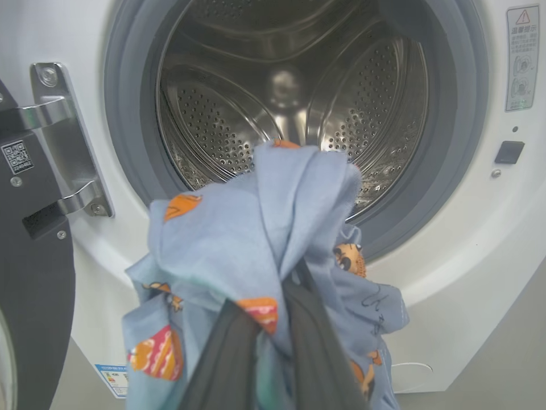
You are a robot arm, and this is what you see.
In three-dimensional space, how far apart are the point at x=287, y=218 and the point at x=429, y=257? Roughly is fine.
313 mm
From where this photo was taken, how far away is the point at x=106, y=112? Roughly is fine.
230 mm
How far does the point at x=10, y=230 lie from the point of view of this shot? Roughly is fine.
192 mm
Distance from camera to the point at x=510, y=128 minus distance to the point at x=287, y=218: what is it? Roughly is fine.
166 mm
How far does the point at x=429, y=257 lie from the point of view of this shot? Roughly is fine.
325 mm
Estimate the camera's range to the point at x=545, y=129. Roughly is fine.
237 mm
